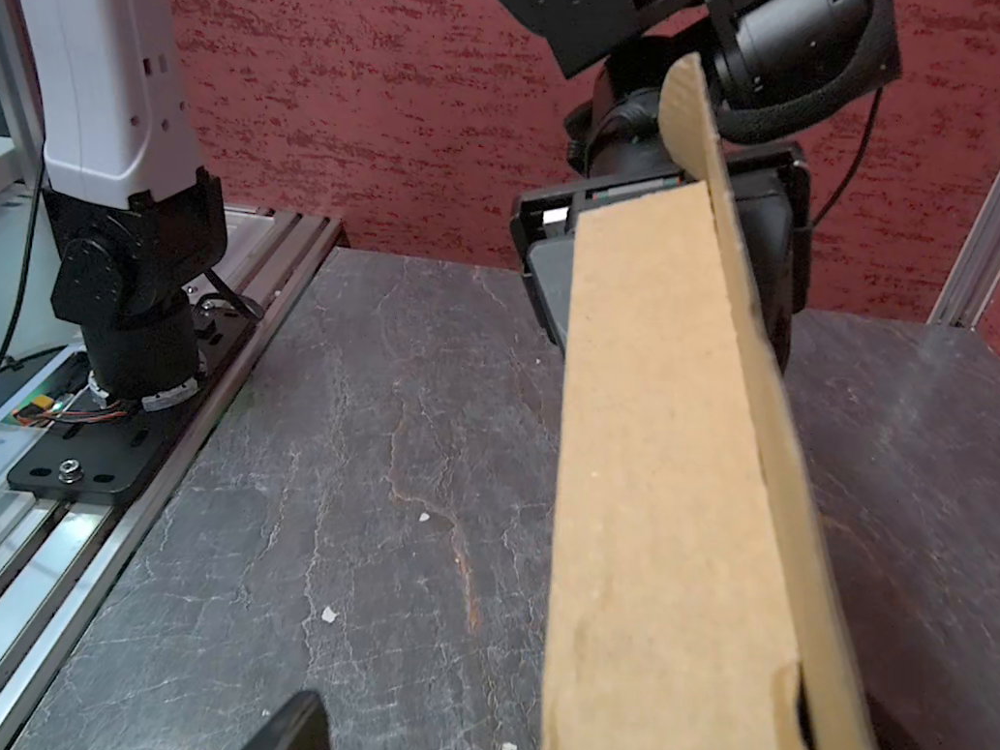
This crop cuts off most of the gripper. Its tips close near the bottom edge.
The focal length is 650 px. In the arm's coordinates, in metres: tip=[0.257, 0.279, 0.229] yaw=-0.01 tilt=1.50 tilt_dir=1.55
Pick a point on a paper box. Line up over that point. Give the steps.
Paper box: at (653, 497)
Where the gripper would land: (559, 729)
Gap right in the picture ≈ 0.012 m
Gap up in the picture ≈ 0.023 m
Picture right, in the arm's axes = (cos(yaw), sin(yaw)) = (cos(-0.01), sin(-0.01)) = (1.000, -0.010)
Picture up, in the arm's axes = (-sin(yaw), cos(yaw)) = (0.010, 1.000)
Move = gap right · picture right + gap up · picture up = 0.012 · (1.000, -0.010) + 0.023 · (0.010, 1.000) = (0.012, 0.023) m
New position = tip + move = (0.257, 0.279) + (0.012, 0.023) = (0.269, 0.302) m
Length of the move = √(0.012² + 0.023²) = 0.026 m
Lined up before moving (within 0.02 m)? 0.026 ≥ 0.02, so no
